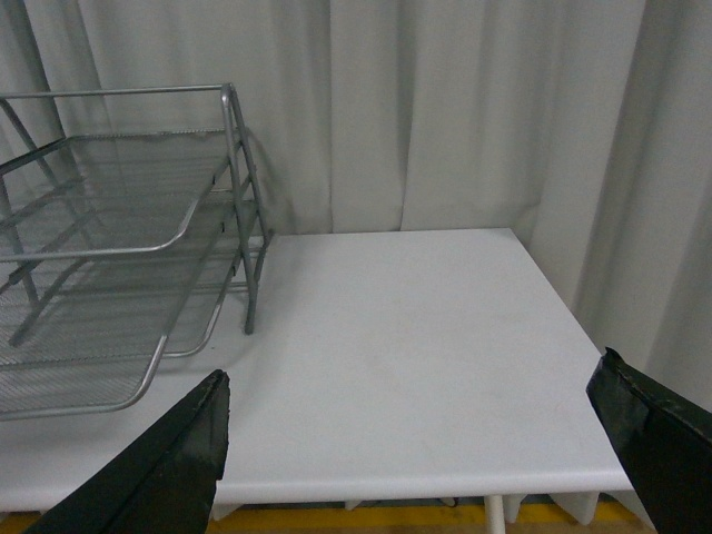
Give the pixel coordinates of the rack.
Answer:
[228,167]

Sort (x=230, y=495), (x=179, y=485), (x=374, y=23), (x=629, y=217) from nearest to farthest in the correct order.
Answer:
(x=179, y=485)
(x=230, y=495)
(x=374, y=23)
(x=629, y=217)

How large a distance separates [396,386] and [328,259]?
0.924ft

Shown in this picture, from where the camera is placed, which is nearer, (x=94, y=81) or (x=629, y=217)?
(x=94, y=81)

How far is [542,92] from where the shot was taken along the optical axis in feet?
2.050

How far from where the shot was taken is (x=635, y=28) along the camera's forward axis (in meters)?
0.568

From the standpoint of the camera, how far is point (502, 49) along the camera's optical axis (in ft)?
1.974

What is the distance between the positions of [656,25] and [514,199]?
0.287 m

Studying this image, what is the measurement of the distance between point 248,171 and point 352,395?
0.359 m

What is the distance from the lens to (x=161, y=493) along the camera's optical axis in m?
0.071

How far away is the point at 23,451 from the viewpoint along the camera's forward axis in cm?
40.8

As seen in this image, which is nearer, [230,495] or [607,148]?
[230,495]

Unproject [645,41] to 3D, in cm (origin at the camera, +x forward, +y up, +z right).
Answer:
(57.9, 30.5, 38.2)

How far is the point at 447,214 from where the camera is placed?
0.754 meters

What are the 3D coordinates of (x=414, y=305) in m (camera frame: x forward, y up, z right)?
(0.588, -0.044, 0.076)

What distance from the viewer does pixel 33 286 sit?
22.67 inches

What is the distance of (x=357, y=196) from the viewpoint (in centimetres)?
72.6

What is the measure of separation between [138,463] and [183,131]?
2.192 ft
